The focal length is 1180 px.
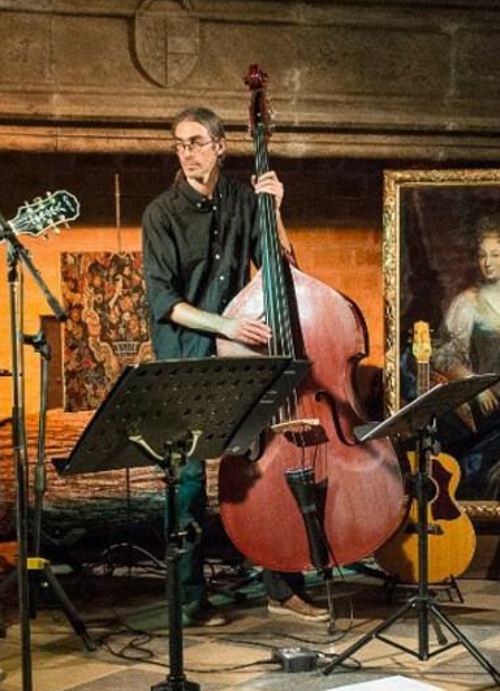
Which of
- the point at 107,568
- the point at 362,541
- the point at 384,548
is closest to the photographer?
the point at 362,541

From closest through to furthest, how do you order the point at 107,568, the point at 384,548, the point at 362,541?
the point at 362,541 < the point at 384,548 < the point at 107,568

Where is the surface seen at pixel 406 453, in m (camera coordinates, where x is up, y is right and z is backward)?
(-0.47, 0.68, -5.11)

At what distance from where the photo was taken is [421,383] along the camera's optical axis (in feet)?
17.0

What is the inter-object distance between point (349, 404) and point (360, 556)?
564 mm

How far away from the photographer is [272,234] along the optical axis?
4501mm

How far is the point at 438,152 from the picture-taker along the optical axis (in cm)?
657

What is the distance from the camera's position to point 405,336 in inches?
222

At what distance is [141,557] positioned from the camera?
20.8 ft

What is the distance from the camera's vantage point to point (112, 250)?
255 inches

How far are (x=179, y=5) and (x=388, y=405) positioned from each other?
7.92 feet

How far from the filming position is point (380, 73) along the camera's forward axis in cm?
650

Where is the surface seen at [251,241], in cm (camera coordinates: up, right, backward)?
(45, 1, -509)

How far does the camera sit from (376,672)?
413cm

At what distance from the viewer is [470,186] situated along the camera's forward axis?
5651 millimetres

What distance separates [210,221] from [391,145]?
74.3 inches

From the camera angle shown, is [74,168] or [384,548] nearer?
[384,548]

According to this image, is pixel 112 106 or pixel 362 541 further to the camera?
pixel 112 106

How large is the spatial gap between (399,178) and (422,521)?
2.02 meters

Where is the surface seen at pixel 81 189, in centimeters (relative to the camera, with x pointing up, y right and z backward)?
(86, -92, -648)

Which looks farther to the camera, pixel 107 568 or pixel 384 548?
pixel 107 568

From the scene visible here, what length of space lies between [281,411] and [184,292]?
0.89 metres

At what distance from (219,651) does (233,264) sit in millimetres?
1601
